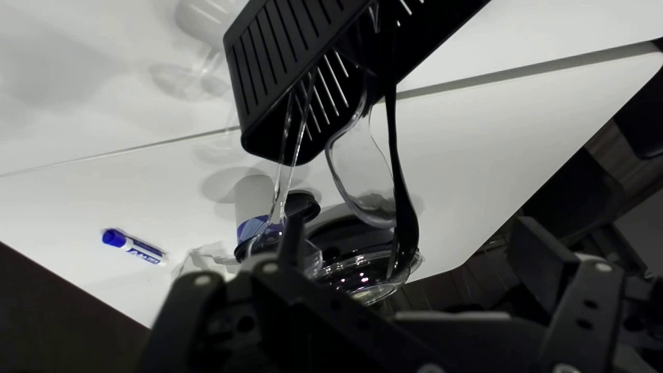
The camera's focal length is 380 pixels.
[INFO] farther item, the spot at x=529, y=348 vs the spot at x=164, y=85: The spot at x=164, y=85
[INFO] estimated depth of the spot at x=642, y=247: 404.1cm
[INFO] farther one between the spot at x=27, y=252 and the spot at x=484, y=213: The spot at x=484, y=213
